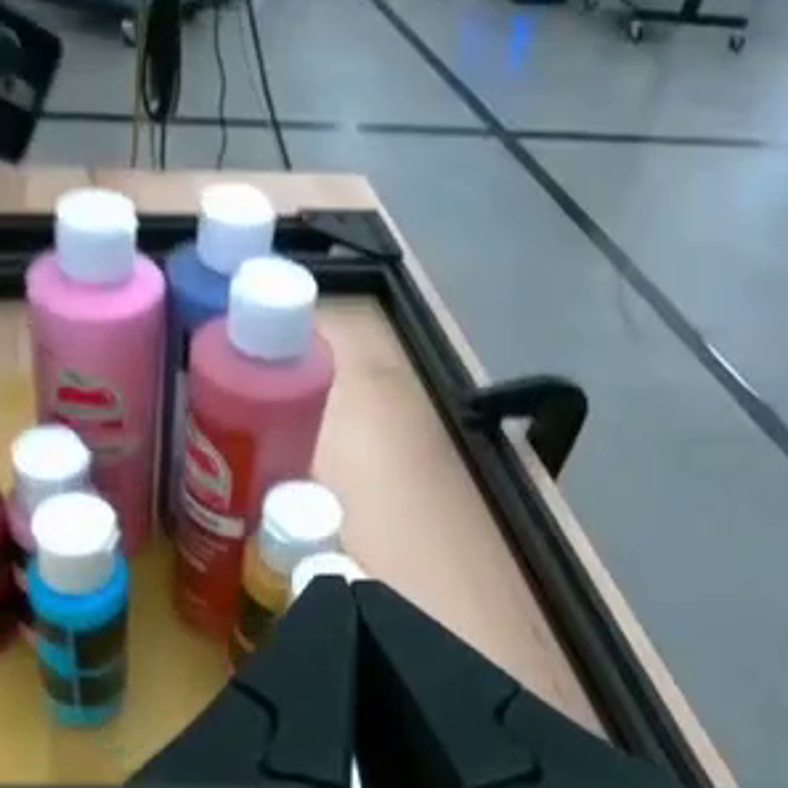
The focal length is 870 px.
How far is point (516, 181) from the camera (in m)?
2.881
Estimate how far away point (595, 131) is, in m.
3.288
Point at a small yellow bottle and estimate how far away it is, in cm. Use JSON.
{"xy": [303, 505], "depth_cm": 29.3}
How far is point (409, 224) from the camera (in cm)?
257.1
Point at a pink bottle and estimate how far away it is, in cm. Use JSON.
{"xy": [96, 285], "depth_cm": 30.7}
